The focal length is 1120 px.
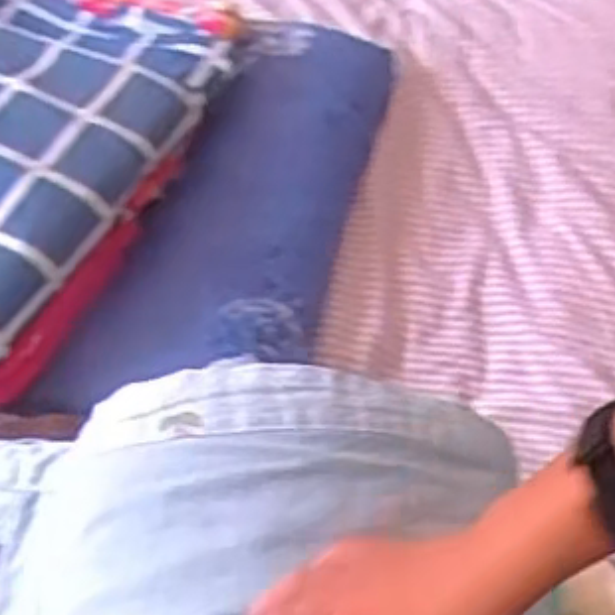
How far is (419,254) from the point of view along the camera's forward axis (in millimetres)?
1109

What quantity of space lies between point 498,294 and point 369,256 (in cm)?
12.9

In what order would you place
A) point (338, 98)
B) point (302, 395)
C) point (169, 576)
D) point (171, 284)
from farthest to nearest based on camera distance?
point (338, 98), point (171, 284), point (302, 395), point (169, 576)

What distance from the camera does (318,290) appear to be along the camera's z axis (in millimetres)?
1038

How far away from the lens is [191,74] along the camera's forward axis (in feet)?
3.516

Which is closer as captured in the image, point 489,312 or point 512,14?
point 489,312

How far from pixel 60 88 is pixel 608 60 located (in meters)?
0.588

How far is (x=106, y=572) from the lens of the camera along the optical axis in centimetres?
66.3

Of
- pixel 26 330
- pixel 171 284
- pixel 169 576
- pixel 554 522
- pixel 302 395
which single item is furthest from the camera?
pixel 171 284

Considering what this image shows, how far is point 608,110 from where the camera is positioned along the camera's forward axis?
118.9 centimetres

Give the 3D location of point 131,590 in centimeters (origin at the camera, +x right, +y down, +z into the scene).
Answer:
(-10.4, 16.7, 64.7)

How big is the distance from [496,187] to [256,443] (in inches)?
21.23

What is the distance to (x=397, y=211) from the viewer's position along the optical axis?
1.125 m

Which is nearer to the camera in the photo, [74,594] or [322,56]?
[74,594]

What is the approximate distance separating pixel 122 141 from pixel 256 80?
0.180 meters

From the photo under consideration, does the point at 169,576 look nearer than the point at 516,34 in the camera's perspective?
Yes

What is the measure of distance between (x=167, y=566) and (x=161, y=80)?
54.4 cm

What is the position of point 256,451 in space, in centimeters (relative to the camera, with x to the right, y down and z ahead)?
(-3.2, 9.0, 69.6)

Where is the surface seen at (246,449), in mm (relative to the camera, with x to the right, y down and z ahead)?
(-38, 89, 697)

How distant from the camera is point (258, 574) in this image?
0.641m

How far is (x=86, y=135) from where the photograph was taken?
99.0 centimetres

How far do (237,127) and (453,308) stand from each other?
10.64 inches

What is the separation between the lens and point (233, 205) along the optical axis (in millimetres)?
1057
